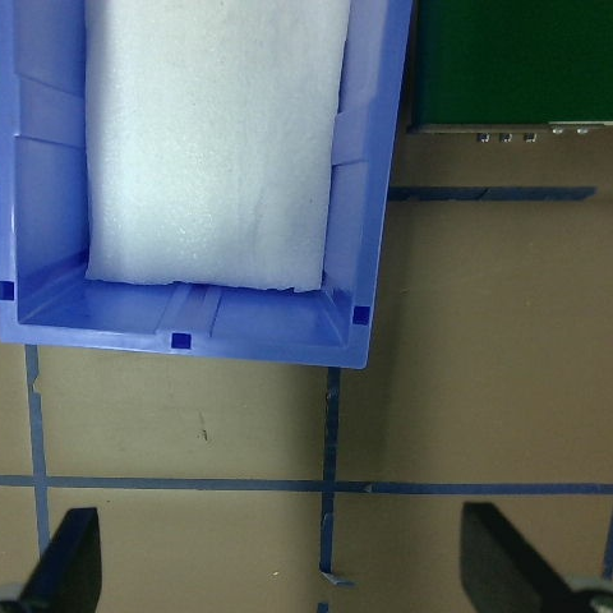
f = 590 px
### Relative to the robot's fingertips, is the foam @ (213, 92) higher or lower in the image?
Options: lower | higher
higher

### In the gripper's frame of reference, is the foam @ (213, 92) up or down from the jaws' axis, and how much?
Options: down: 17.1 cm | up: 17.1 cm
up: 17.1 cm

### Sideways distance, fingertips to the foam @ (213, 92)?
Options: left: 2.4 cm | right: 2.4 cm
left: 2.4 cm

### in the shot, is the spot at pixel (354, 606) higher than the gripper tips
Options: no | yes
no

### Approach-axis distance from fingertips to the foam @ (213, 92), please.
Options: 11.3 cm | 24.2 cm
24.2 cm

